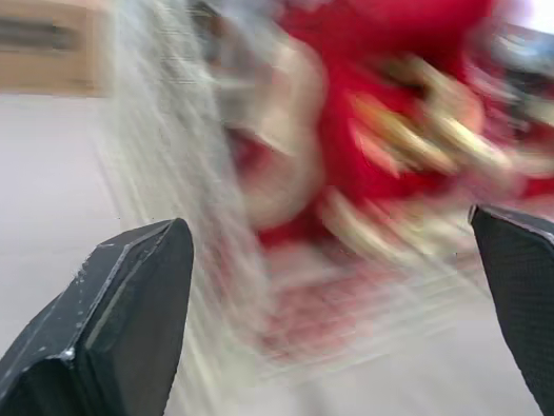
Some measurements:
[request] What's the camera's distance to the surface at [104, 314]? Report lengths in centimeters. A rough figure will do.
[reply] 6 centimeters
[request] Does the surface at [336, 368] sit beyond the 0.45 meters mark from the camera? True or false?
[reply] false
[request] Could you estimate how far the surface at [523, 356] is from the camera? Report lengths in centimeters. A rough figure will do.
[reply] 8 centimeters
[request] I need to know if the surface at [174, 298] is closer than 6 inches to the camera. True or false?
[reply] true
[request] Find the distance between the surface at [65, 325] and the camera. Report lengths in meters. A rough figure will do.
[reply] 0.06 meters
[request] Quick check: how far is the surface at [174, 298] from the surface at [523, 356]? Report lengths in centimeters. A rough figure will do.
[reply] 7 centimeters
